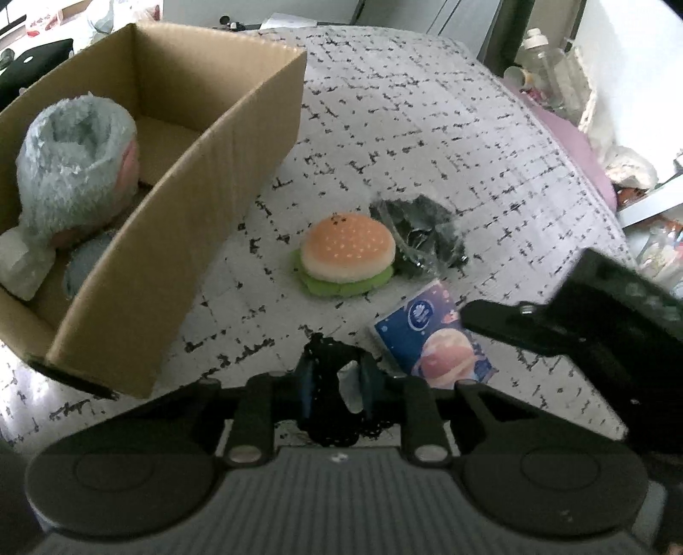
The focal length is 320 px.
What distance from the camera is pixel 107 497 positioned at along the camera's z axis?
3.7 centimetres

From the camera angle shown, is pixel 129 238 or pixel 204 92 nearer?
pixel 129 238

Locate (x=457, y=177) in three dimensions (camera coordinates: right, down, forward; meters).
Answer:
(0.115, -0.103, 0.278)

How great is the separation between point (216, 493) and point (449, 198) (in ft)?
0.89

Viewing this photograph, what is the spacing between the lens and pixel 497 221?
0.27 meters

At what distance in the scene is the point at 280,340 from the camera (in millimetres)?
171

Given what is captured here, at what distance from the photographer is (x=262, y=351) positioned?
166 mm

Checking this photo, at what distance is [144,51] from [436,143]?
11.05 inches

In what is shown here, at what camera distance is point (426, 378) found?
160mm

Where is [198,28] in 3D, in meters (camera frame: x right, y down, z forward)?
(-0.091, -0.166, 0.140)

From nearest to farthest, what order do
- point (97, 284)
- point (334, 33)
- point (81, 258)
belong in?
point (97, 284) < point (81, 258) < point (334, 33)

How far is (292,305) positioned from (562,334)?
0.14 metres

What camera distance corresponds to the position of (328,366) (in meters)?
0.13

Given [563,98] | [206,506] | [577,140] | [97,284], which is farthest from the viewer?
[563,98]

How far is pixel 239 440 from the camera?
0.06m

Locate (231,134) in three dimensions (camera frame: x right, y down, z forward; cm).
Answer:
(-4.4, -6.2, 11.5)

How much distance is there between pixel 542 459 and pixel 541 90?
82.0cm

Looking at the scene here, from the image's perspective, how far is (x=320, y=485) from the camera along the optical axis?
0.05m

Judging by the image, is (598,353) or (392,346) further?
(392,346)

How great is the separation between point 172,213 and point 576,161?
625 millimetres

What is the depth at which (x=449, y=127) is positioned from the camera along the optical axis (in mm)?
310

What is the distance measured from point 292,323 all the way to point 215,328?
1.70 inches
